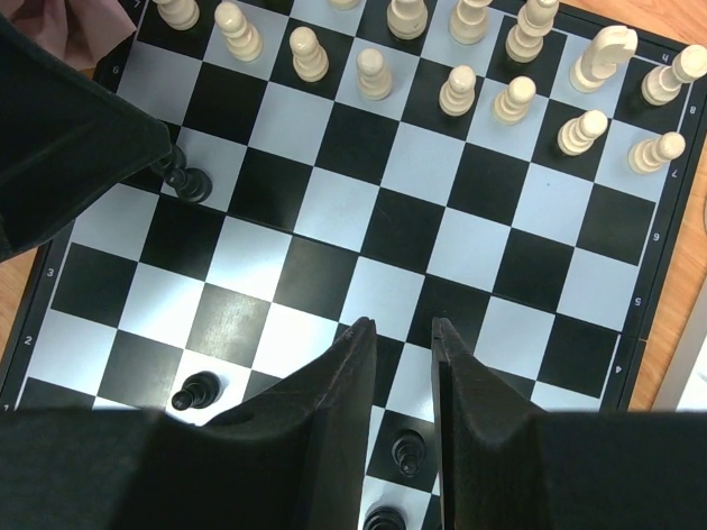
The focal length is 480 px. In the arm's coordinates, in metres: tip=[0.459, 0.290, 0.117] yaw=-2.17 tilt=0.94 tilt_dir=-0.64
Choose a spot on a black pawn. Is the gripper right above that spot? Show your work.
Black pawn: at (196, 395)
Going straight down, the gripper lands at: (400, 321)
Error right in the picture: about -0.089 m
Error up in the picture: about -0.032 m
Picture right, in the arm's axes = (cos(yaw), sin(yaw)) = (cos(-2.17), sin(-2.17)) = (-0.564, -0.826)
Picture up, in the arm's axes = (-sin(yaw), cos(yaw)) = (0.826, -0.564)
Move = error right * picture right + error up * picture up = -0.089 * (-0.564, -0.826) + (-0.032) * (0.826, -0.564) = (0.024, 0.092) m
Goal = tip + move = (0.459, 0.290) + (0.024, 0.092) = (0.483, 0.382) m
Length of the move = sqrt(0.024^2 + 0.092^2) = 0.095 m
Lined up (within 0.02 m)? 0.095 >= 0.02, so no
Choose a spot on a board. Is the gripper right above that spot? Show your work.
Board: at (397, 213)
Going straight down, the gripper lands at: (400, 321)
Error right in the picture: about -0.001 m
Error up in the picture: about 0.049 m
Picture right, in the arm's axes = (cos(yaw), sin(yaw)) = (cos(-2.17), sin(-2.17)) = (-0.564, -0.826)
Picture up, in the arm's axes = (-sin(yaw), cos(yaw)) = (0.826, -0.564)
Move = error right * picture right + error up * picture up = -0.001 * (-0.564, -0.826) + 0.049 * (0.826, -0.564) = (0.041, -0.027) m
Goal = tip + move = (0.459, 0.290) + (0.041, -0.027) = (0.500, 0.263) m
Length of the move = sqrt(0.041^2 + (-0.027)^2) = 0.049 m
Lined up (within 0.02 m)? 0.049 >= 0.02, so no
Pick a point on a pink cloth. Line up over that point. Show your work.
Pink cloth: at (77, 28)
Going straight down, the gripper lands at: (400, 321)
Error right in the picture: about -0.138 m
Error up in the picture: about 0.126 m
Picture right, in the arm's axes = (cos(yaw), sin(yaw)) = (cos(-2.17), sin(-2.17)) = (-0.564, -0.826)
Picture up, in the arm's axes = (-sin(yaw), cos(yaw)) = (0.826, -0.564)
Move = error right * picture right + error up * picture up = -0.138 * (-0.564, -0.826) + 0.126 * (0.826, -0.564) = (0.182, 0.043) m
Goal = tip + move = (0.459, 0.290) + (0.182, 0.043) = (0.641, 0.333) m
Length of the move = sqrt(0.182^2 + 0.043^2) = 0.187 m
Lined up to begin with (within 0.02 m)? 0.187 >= 0.02, so no
